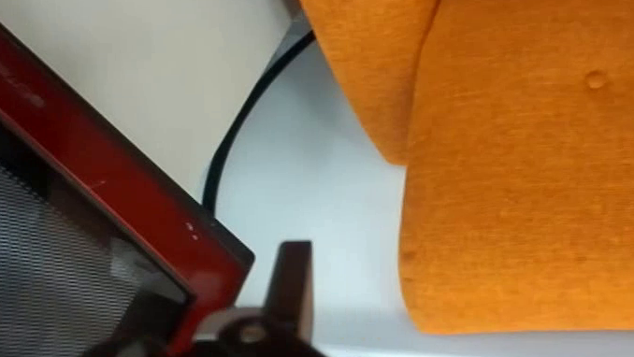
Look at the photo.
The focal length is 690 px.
> Need depth of the spot at 592,353 from the camera. Use metres. Digits only.
0.818
> What's the depth to the spot at 180,278? Use metres. Digits only.
0.396
> Camera-to-spot at 334,105 range? Use metres. Digits only.
1.111
> Which lies at the greater depth: the spot at 103,347 or the spot at 328,242?
spot at 328,242
> Find the depth of the spot at 555,267. Use metres. Digits only.
0.745
> Where along the depth axis is the spot at 283,24, counting from the camera? Use metres. Digits only.
0.956
> If you measured straight from the spot at 592,353 to the spot at 283,24 with a ruler, what would you get? Use metres. Digits only.
0.591
